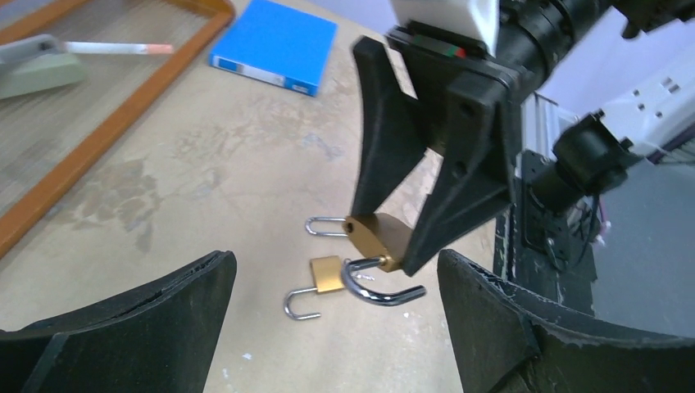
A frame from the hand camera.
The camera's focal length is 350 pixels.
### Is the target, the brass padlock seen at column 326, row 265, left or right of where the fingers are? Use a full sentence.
From the hand's current position, the brass padlock seen at column 326, row 265 is to the left.

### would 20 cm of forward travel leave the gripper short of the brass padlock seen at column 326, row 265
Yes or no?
no

